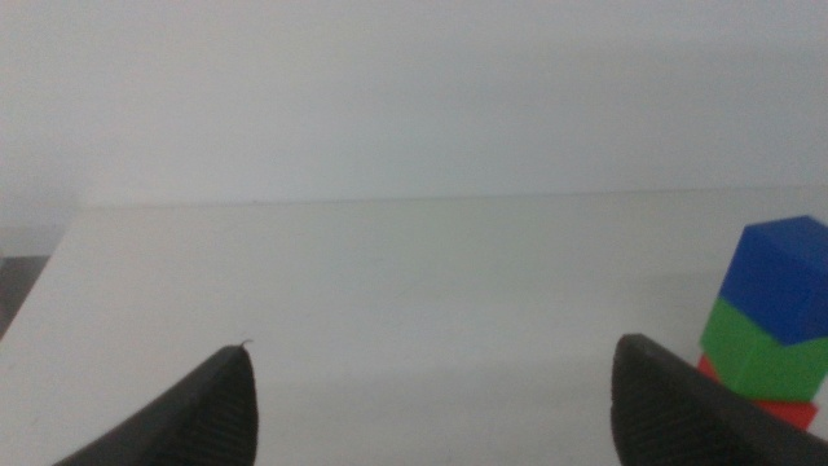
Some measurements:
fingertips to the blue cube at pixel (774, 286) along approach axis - 18.3 cm
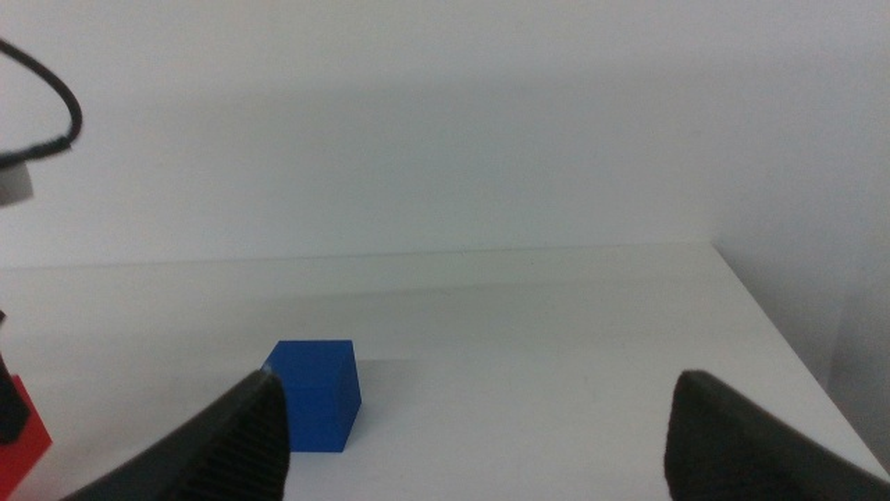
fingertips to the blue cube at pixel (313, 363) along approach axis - 24.2 cm
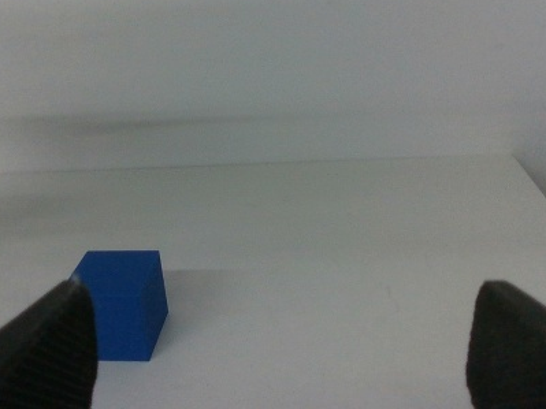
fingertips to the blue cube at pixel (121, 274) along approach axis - 24.1 cm
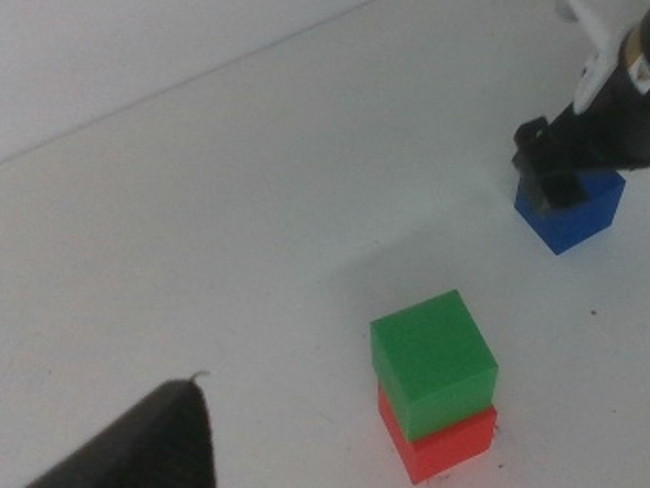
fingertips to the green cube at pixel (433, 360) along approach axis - 26.2 cm
